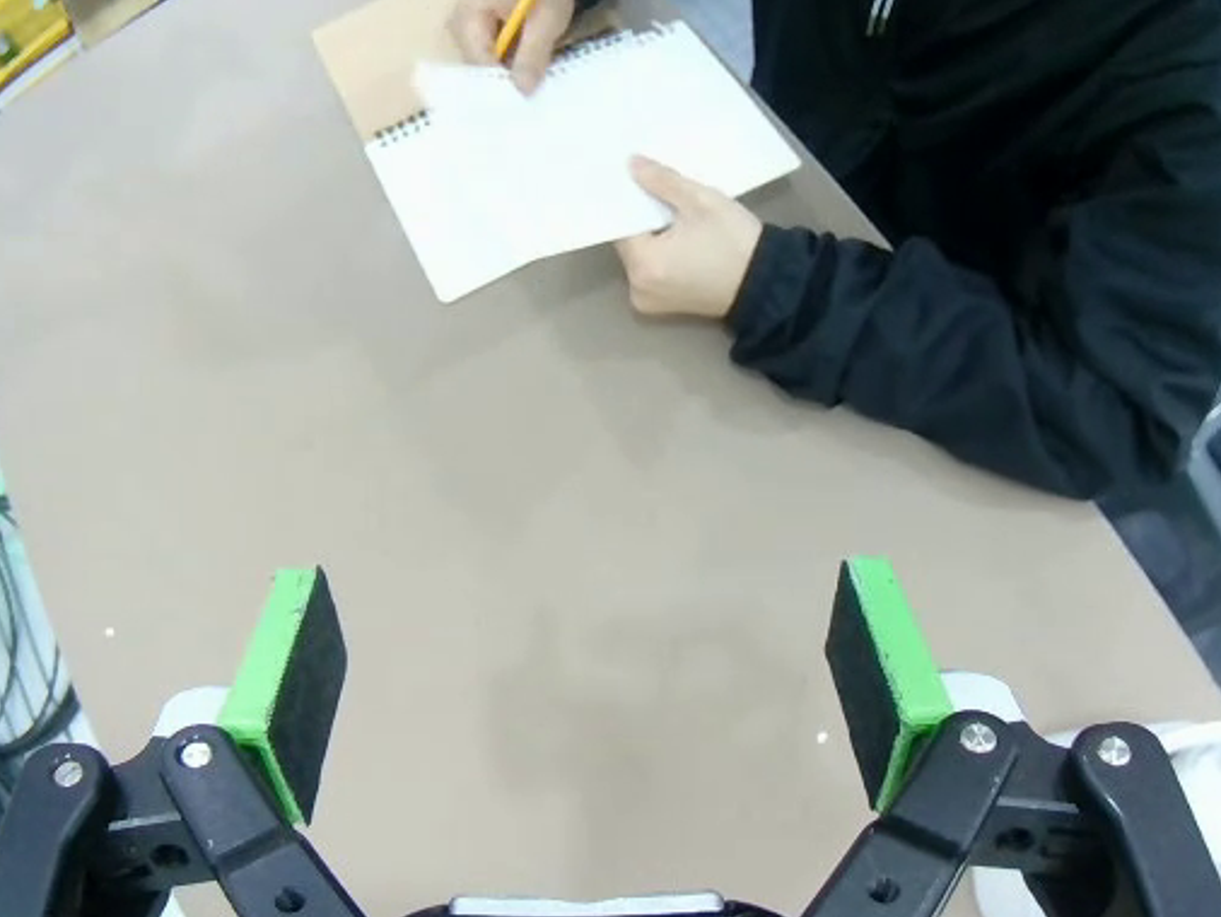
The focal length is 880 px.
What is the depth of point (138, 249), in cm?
54.4
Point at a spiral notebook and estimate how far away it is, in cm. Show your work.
Position in the image: (503, 177)
Endpoints: (389, 198), (734, 79)
Size in the image = √((734 − 389)² + (198 − 79)²) = 365 px
True size ≈ 25.2 cm
Distance = focal length × true size ÷ size in the image = 880 × 25.2 ÷ 365 = 60.8 cm
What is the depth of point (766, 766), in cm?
43.4
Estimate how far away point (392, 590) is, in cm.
46.6
